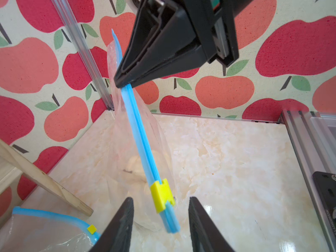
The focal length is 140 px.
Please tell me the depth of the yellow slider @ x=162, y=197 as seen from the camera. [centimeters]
approx. 9.0 cm
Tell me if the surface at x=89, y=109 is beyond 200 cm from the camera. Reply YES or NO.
NO
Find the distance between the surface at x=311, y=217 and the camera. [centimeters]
approx. 28.7 cm
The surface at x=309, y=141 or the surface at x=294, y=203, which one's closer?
the surface at x=294, y=203
